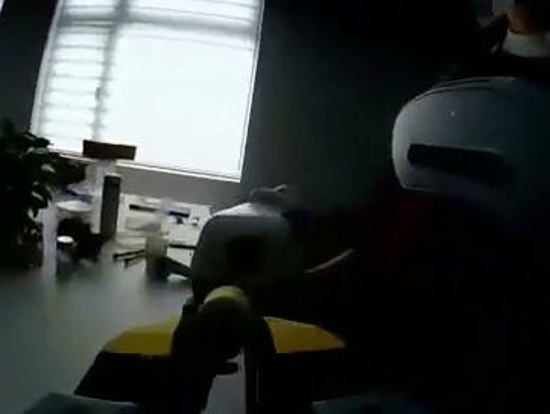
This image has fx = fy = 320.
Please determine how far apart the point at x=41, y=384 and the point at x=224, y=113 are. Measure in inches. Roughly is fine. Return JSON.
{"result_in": 88}
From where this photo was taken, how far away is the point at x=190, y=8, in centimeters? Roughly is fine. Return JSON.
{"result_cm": 209}
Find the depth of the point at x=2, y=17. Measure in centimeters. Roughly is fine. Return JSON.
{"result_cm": 162}
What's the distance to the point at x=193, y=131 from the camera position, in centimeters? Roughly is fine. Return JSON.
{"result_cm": 231}
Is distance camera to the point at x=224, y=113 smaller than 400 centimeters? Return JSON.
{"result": true}
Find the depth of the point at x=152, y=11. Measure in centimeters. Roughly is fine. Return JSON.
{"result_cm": 202}
